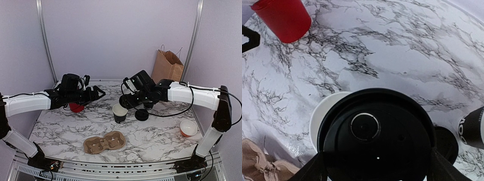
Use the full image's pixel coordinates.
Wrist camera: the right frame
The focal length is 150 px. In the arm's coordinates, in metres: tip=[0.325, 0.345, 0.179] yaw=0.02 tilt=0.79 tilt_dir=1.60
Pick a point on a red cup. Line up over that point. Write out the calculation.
Red cup: pixel (283, 11)
Spot straight below the gripper: (377, 159)
Offset right in the image ≈ -0.193 m
Offset up in the image ≈ 0.243 m
Image right, in the arm's axes = (cos(yaw), sin(yaw)) = (cos(0.02), sin(0.02)) = (1.000, 0.020)
Image up, in the arm's axes = (-sin(yaw), cos(yaw)) = (-0.020, 1.000)
Move = offset right × image right + offset up × image up = -0.193 × (1.000, 0.020) + 0.243 × (-0.020, 1.000) = (-0.198, 0.239) m
New position = tip + move = (0.325, 0.345) + (-0.198, 0.239) = (0.127, 0.584) m
Distance to move = √((-0.198)² + 0.239²) = 0.310 m
Lined up already (within 0.02 m)? 0.310 ≥ 0.02, so no
